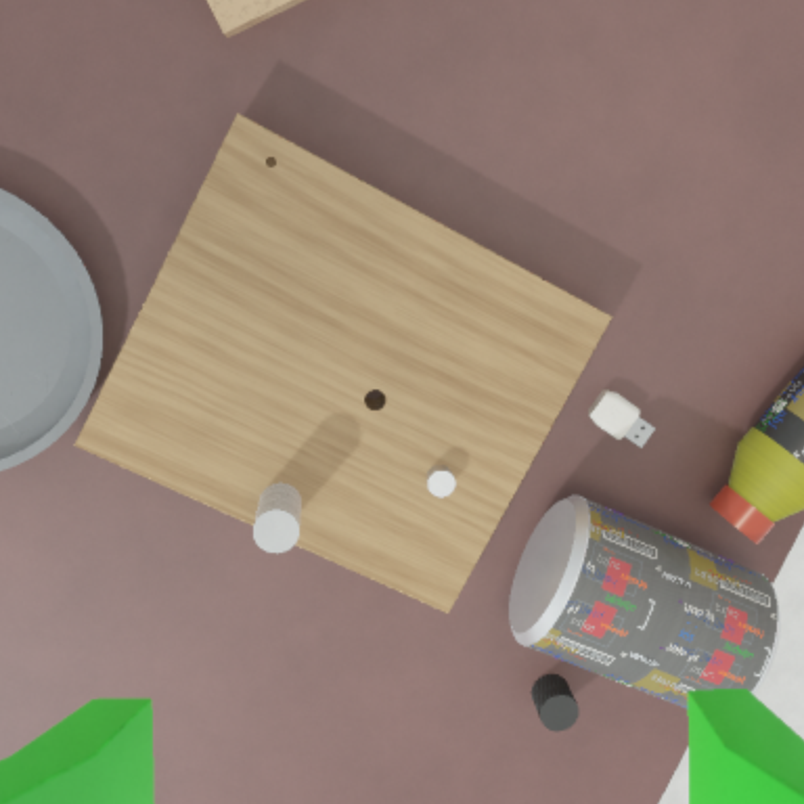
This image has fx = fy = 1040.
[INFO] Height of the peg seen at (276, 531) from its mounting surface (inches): 1.5
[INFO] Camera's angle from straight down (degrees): 13
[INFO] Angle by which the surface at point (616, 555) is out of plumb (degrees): 48
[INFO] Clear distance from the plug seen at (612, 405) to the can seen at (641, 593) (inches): 1.4
